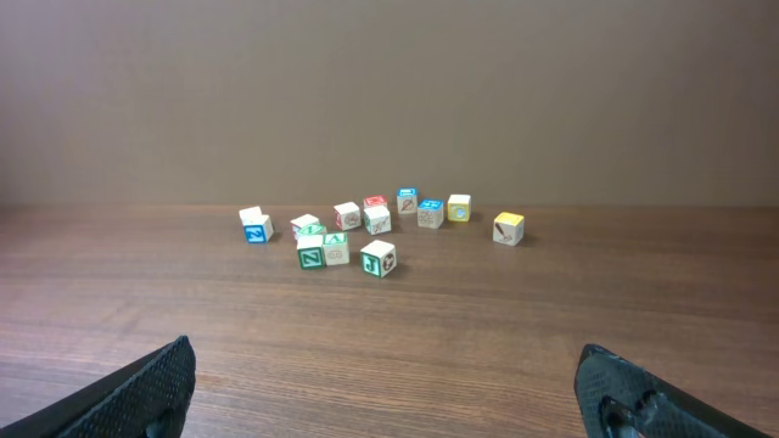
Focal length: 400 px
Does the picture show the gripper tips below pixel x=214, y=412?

No.

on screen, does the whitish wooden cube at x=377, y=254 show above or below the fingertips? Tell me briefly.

In the image, the whitish wooden cube at x=377, y=254 is above the fingertips.

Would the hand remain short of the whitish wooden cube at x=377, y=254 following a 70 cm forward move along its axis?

No.

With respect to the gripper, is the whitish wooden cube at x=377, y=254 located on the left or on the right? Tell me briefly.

That's left.

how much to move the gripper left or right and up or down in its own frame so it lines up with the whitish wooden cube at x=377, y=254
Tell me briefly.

The gripper should go 1.1 cm left and 15.7 cm down.

